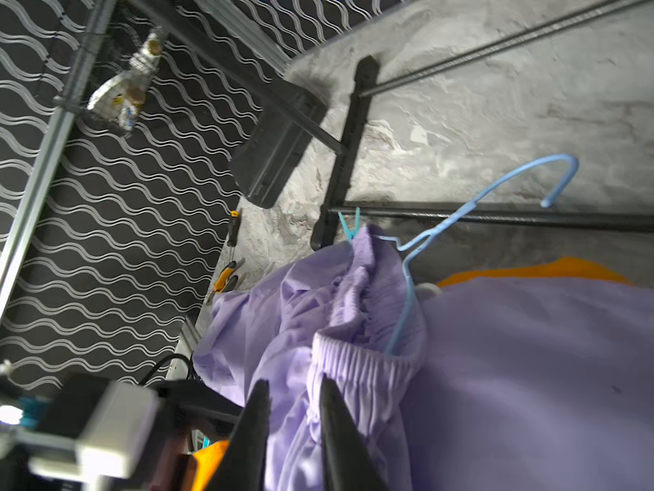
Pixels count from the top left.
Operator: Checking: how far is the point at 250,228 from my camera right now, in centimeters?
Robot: It's 65 cm away.
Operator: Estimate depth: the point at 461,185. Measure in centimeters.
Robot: 33 cm or so.
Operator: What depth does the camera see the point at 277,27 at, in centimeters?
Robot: I'd estimate 66 cm.
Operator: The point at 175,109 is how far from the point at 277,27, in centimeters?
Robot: roughly 32 cm
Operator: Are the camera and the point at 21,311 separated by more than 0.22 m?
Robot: yes
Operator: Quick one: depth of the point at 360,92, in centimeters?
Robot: Somewhere near 47 cm.
